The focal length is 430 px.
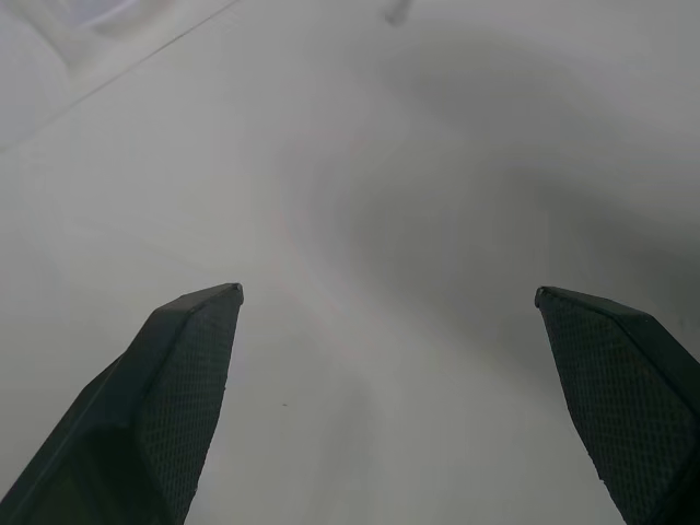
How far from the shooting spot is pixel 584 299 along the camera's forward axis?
3.48 inches

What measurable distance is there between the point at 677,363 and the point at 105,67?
13.47 inches

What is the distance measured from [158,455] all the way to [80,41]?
13.04 inches

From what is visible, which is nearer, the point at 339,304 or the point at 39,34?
the point at 339,304

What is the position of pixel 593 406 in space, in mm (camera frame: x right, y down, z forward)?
(45, 26, 79)

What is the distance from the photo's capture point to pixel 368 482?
15.4 centimetres

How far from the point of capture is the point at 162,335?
2.70 inches

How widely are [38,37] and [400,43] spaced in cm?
26.2

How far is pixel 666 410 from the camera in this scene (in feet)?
0.198

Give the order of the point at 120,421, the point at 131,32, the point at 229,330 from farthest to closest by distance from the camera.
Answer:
the point at 131,32
the point at 229,330
the point at 120,421

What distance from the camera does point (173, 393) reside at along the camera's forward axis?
65 mm

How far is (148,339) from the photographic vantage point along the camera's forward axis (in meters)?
0.068

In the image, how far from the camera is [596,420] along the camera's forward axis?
78mm

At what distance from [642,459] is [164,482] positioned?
0.072m

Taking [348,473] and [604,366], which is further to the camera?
[348,473]

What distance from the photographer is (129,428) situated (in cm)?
5.5

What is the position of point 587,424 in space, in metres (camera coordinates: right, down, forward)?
(0.045, 0.030, 0.081)

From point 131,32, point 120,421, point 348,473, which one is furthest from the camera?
point 131,32

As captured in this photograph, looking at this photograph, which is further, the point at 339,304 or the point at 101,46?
the point at 101,46

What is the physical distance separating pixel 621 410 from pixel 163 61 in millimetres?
312

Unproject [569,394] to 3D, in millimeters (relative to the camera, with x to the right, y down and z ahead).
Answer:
(45, 27, 88)

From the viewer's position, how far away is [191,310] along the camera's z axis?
7.5cm
